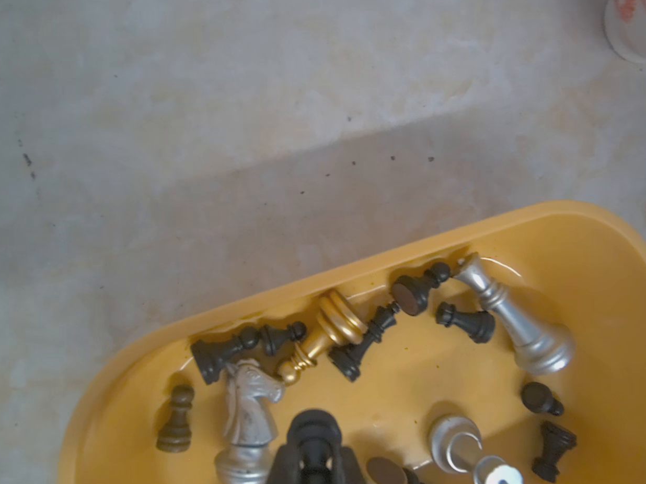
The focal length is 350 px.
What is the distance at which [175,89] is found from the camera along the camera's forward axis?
0.606 feet

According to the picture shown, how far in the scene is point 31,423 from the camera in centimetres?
16.0

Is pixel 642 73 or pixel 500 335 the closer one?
pixel 500 335

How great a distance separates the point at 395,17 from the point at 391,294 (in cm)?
15.0

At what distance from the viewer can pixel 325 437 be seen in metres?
0.093

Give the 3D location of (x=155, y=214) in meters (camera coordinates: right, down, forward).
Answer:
(-0.088, -0.013, 0.178)

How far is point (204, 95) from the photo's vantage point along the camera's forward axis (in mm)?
187

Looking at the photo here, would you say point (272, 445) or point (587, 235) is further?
point (272, 445)

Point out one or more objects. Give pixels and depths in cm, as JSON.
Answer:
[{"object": "silver knight", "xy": [250, 416], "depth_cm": 16.0}, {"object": "black pawn", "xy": [313, 424], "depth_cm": 9.5}]

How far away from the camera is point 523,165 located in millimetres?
218

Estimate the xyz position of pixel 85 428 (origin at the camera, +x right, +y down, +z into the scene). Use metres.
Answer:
(-0.080, 0.059, 0.110)

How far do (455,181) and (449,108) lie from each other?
0.040 m

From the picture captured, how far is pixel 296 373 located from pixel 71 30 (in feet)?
0.664

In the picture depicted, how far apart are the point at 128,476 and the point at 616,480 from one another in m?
0.233

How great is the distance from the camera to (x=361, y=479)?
77 mm

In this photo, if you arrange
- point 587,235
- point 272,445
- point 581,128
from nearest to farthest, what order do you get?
1. point 587,235
2. point 272,445
3. point 581,128

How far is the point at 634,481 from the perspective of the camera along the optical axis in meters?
0.173

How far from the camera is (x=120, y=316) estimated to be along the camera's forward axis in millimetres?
171
